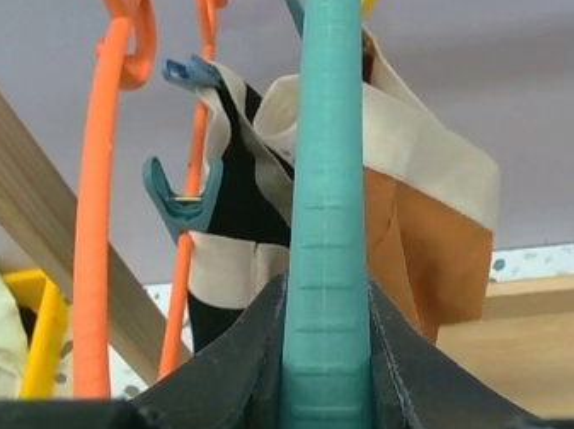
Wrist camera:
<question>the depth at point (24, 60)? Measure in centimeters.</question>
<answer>55.5cm</answer>
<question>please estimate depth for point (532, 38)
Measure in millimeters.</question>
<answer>506mm</answer>
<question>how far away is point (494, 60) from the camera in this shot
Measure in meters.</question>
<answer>0.525m</answer>
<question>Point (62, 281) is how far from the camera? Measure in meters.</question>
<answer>0.404m</answer>
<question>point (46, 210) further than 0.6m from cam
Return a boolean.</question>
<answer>False</answer>
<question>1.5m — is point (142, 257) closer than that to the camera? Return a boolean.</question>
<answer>True</answer>
